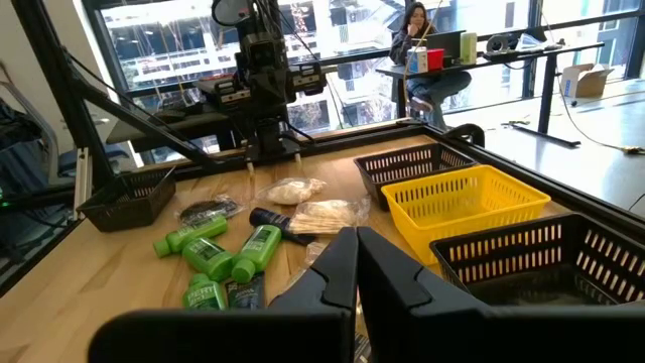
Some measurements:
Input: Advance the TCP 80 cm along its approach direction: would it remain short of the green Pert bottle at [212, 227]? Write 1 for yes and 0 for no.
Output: 0
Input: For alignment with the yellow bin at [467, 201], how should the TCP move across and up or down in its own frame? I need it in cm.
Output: The sideways and vertical offset from the gripper's axis to the yellow bin at [467, 201] is 17.5 cm right and 12.3 cm down.
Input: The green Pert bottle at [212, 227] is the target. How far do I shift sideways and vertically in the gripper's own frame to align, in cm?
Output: Move the gripper 17.6 cm left and 16.6 cm down.
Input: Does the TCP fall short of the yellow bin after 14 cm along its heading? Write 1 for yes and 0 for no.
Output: 1
